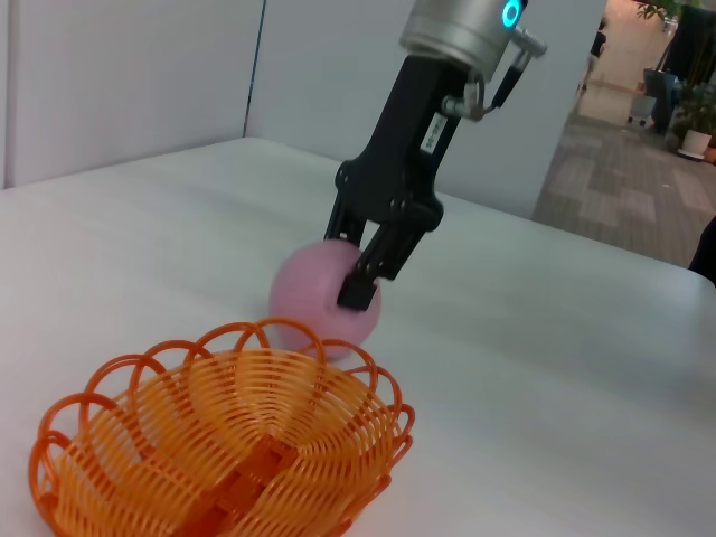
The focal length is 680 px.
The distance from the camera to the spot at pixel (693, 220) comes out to 3020mm.
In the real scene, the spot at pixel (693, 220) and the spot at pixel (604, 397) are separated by 2931mm, point to point.
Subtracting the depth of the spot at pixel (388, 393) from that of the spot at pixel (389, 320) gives 84mm.
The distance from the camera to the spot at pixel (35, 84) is 523mm.
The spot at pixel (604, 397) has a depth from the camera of 432mm.
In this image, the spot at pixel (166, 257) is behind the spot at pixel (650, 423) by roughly 65mm.
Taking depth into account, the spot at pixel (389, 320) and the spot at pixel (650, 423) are 172mm apart.
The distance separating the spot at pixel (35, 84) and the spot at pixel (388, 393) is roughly 364mm.
